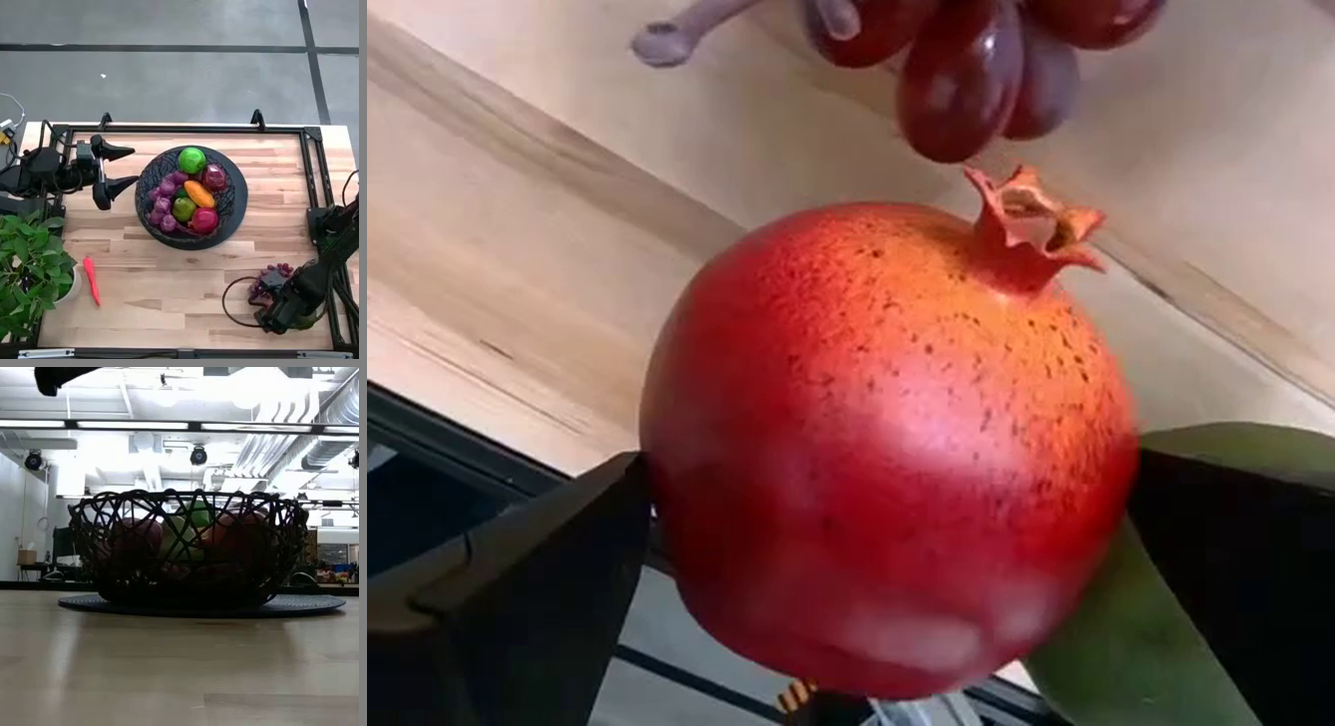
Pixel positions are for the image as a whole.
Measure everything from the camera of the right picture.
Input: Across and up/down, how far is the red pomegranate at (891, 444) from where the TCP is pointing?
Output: left 3 mm and up 19 mm
